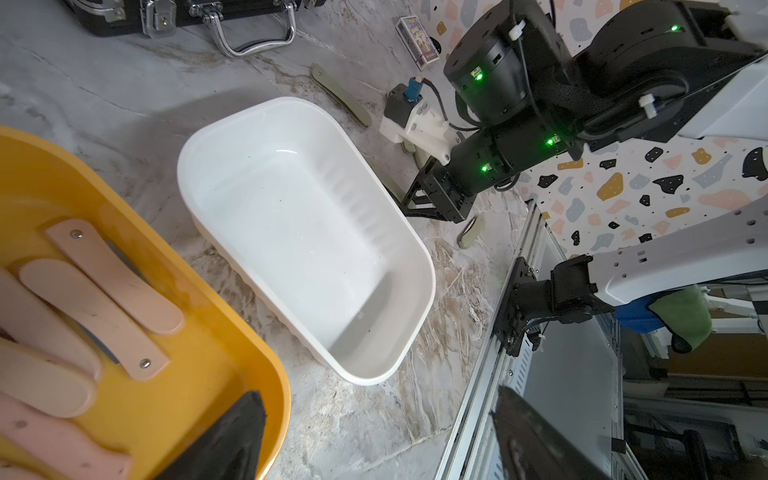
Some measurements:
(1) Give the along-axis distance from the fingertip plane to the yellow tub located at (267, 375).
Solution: 2.9 inches
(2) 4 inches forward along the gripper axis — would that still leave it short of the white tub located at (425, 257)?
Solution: yes
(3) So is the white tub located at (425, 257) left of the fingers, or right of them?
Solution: right
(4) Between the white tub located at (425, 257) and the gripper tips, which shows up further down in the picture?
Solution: the gripper tips
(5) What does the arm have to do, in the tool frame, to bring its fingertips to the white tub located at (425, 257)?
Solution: 2.0 inches right / 2.3 inches down / 8.2 inches forward
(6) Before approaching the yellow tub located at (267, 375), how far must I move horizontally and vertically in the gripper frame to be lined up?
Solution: 3.2 inches left / 3.1 inches down
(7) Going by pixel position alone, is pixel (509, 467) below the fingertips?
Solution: yes
